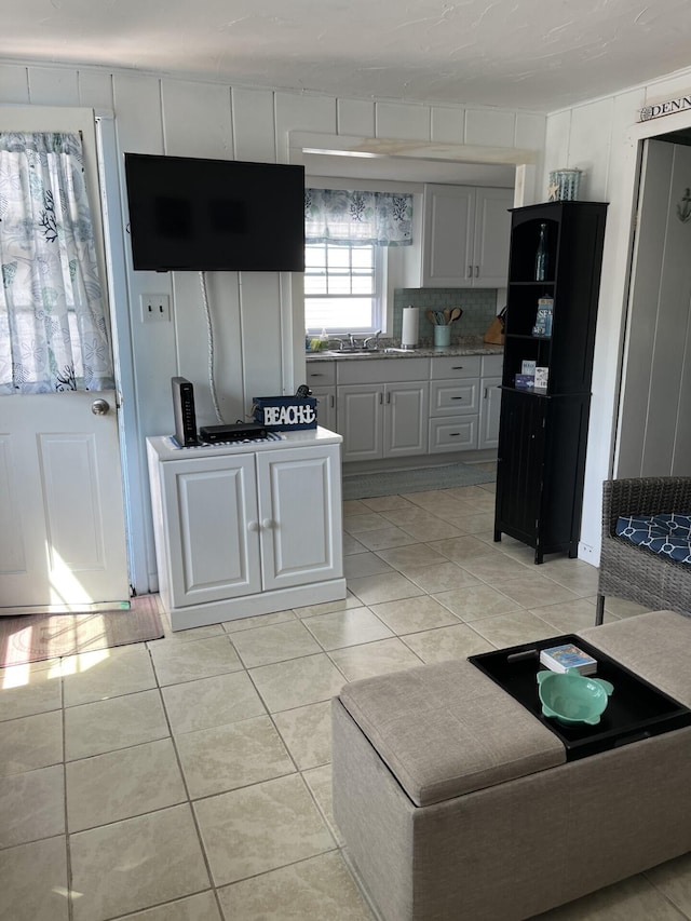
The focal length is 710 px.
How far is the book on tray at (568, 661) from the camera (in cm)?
187.8
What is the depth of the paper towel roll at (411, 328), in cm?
569.5
